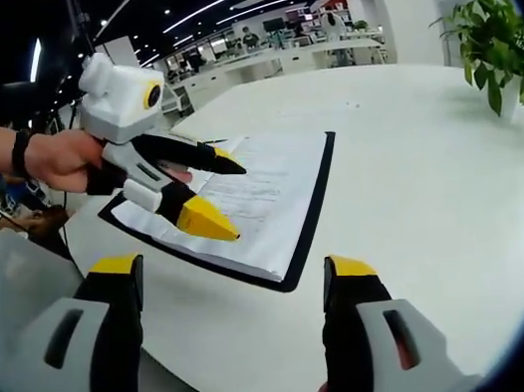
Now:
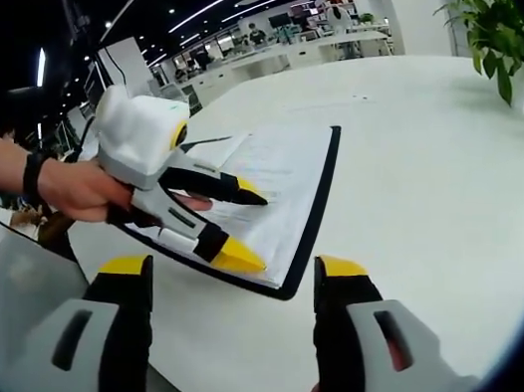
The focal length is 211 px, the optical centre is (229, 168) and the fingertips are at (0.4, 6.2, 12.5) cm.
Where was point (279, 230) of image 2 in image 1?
[278, 227]
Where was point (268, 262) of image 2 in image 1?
[269, 256]
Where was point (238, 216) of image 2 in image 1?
[240, 213]
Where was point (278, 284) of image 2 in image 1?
[280, 277]
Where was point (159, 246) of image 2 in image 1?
[148, 236]
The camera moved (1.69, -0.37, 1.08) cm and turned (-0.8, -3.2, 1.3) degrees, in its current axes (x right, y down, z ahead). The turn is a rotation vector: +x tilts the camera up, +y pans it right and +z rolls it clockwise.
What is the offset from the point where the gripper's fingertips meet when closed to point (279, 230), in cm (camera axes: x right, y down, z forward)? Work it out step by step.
Same point in image 1: (278, 227)
Lens distortion: small
With the camera's turn undone = (278, 227) rotated by (0.8, 3.2, -1.3) degrees = (292, 223)
Shift in x = 292 − 279 = 13 px
Pixels from centre = 292 − 229 = 63 px
Depth = (focal length × move right − pixels from centre × move ahead) ÷ shift = (211 × 1.69 − 63 × 1.08) ÷ 13 = (356.59 − 68.04) ÷ 13 = 288.55 ÷ 13 = 22.2 cm
Right of the camera ≈ 5.5 cm
Down from the camera ≈ 6.9 cm
From the fingertips = (right, down, depth) − fingertips = (5.5, 6.9, 22.2) − (0.4, 6.2, 12.5) = (5.1, 0.7, 9.7) cm
Between the fingers? no
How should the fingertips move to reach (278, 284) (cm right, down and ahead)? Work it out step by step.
Same point in image 1: (280, 277)
Lens distortion: large, but it mostly cancels out here
With the camera's turn undone = (280, 277) rotated by (0.8, 3.2, -1.3) degrees = (295, 274)
Shift in x = 295 − 278 = 17 px
Pixels from centre = 295 − 229 = 66 px
Depth = (focal length × move right − pixels from centre × move ahead) ÷ shift = (211 × 1.69 − 66 × 1.08) ÷ 17 = (356.59 − 71.28) ÷ 17 = 285.31 ÷ 17 = 16.8 cm
Right of the camera ≈ 4.5 cm
Down from the camera ≈ 10.5 cm
From the fingertips = (right, down, depth) − fingertips = (4.5, 10.5, 16.8) − (0.4, 6.2, 12.5) = (4.1, 4.3, 4.3) cm
Between the fingers? no
